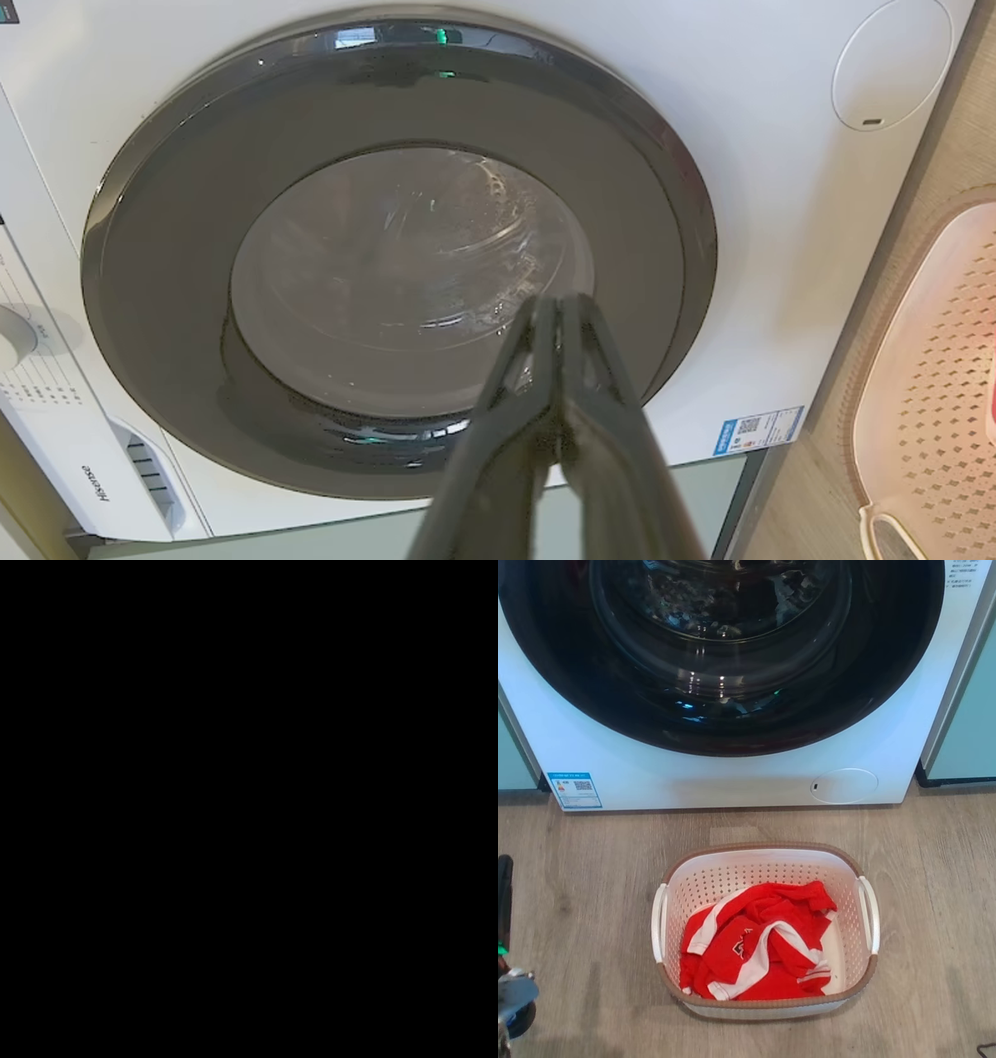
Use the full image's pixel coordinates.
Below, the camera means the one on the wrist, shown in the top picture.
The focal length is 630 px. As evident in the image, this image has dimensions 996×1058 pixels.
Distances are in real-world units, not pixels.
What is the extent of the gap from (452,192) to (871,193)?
363 mm

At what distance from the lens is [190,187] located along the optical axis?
440 millimetres

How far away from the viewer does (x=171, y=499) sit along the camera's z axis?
0.68m

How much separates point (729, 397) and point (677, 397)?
59 mm

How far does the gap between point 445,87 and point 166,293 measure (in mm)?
267

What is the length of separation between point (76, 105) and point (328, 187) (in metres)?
0.17

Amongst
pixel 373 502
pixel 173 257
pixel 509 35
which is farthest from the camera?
pixel 373 502

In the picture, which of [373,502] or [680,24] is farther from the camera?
[373,502]

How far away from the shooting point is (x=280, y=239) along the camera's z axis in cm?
50.6

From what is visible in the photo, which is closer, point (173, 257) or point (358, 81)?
point (358, 81)

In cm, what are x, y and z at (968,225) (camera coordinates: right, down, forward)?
(30.0, -3.3, 36.9)

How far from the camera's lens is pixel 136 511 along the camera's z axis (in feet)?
2.23

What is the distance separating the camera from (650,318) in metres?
0.53

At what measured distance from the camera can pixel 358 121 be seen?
42.1cm

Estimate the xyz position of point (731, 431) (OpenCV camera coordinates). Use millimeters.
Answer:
(255, 165, 683)

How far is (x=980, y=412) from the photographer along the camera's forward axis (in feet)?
1.50

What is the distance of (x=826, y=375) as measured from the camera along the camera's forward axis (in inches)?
26.29

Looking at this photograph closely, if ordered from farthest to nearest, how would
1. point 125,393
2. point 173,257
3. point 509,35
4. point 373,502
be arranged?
point 373,502, point 125,393, point 173,257, point 509,35

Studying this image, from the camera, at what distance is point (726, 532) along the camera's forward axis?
32.94 inches

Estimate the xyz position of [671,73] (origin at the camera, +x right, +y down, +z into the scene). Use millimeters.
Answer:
(127, -152, 439)

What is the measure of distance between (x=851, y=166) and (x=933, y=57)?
4.15 inches

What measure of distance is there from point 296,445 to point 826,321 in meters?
0.52

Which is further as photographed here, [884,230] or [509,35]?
[884,230]
